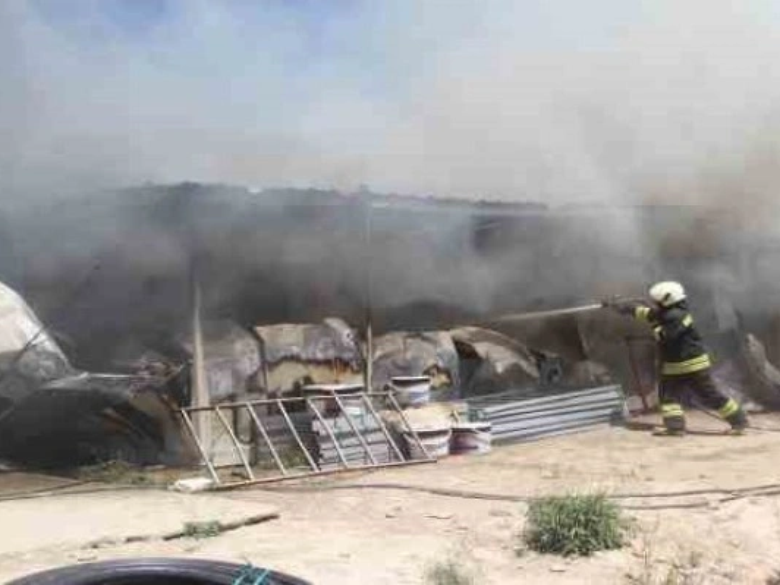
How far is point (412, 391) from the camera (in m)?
9.203
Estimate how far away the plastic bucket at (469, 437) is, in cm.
910.9
